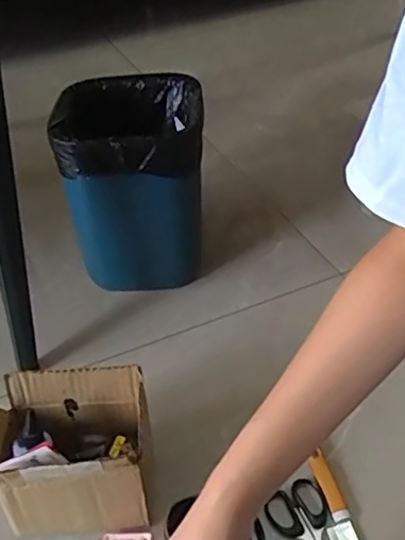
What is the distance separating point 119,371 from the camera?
629mm

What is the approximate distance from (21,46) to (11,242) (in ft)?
2.79

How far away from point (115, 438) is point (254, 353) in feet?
0.82

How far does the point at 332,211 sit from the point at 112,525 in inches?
24.24

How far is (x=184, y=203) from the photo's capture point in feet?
2.75

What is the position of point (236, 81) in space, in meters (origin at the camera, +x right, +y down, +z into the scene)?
(0.094, -0.523, 1.622)

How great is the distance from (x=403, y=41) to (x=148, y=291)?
663 millimetres

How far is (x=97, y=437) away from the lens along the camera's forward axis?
66.3 centimetres

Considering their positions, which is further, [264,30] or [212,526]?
[264,30]

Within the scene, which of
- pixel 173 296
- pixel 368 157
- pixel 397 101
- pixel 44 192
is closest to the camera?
pixel 397 101

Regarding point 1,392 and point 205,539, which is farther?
point 1,392

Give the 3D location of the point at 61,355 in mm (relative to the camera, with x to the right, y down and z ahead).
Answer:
(-195, 117, 822)

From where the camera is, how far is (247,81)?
1.61 meters

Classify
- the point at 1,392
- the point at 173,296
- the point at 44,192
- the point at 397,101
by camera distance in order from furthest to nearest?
the point at 44,192, the point at 173,296, the point at 1,392, the point at 397,101

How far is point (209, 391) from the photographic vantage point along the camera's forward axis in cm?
78.9

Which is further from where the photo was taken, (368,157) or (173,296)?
(173,296)

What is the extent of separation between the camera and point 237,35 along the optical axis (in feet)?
5.60

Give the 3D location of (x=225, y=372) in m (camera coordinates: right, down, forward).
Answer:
(0.031, 0.137, 0.810)

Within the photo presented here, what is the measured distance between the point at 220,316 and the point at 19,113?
75.6 centimetres

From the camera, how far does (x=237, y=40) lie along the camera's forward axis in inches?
67.02

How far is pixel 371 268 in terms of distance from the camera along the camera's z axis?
43.5cm

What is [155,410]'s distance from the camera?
75.6 cm

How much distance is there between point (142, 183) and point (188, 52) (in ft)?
3.31
